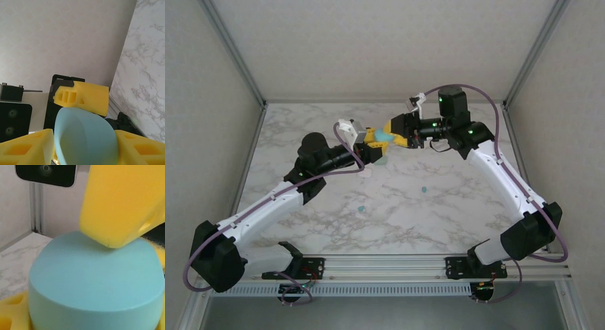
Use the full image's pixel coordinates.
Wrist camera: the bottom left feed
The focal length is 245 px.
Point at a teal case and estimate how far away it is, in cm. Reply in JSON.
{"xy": [95, 306], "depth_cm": 6.2}
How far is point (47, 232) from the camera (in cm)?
92.9
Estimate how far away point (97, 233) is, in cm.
7.3
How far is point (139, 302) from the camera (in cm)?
6.4
